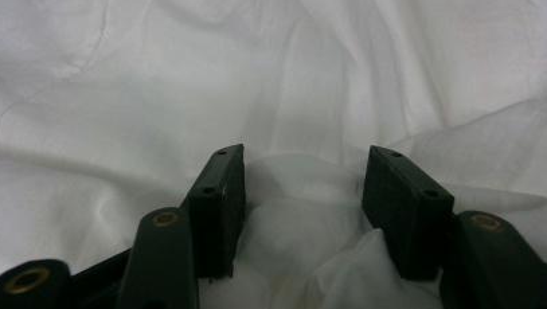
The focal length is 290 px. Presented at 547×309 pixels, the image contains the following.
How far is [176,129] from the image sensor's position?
16.0 cm

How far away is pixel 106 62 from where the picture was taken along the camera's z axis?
0.17 meters

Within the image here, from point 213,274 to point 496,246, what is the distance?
68 millimetres

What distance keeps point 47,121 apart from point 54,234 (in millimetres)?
72

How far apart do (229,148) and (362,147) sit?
77 millimetres

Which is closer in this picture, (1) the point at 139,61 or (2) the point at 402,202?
(2) the point at 402,202

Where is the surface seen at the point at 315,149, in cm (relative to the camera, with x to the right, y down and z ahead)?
(2.2, -0.2, 15.5)

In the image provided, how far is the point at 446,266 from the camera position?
7.2 centimetres

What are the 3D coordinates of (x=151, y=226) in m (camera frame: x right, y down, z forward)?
(-0.029, 0.017, 0.069)

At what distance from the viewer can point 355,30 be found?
6.48 inches

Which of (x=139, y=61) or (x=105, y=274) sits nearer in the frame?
(x=105, y=274)

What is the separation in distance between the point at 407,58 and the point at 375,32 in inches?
0.91

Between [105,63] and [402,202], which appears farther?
[105,63]

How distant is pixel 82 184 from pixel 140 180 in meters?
0.02

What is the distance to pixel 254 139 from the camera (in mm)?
160

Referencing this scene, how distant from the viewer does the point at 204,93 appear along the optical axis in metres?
0.17

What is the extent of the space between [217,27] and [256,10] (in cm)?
2.4

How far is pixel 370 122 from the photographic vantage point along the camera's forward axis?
0.521ft

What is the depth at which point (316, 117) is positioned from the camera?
0.16m

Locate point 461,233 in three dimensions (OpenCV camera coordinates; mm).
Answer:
(44, 19, 68)

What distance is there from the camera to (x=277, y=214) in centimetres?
12.1
